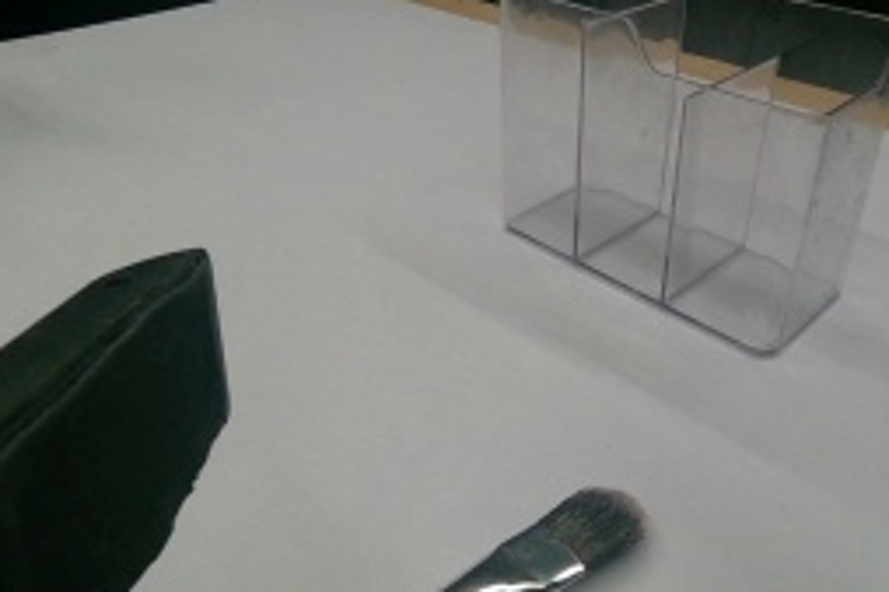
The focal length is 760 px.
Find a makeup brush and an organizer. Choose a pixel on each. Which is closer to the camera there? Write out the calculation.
Makeup brush: pixel (589, 530), depth: about 18.4 cm
Organizer: pixel (698, 92), depth: about 22.7 cm
Compare the depths: 18.4 < 22.7
Answer: makeup brush
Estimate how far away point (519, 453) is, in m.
0.215
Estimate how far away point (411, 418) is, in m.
0.227
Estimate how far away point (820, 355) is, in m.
0.254
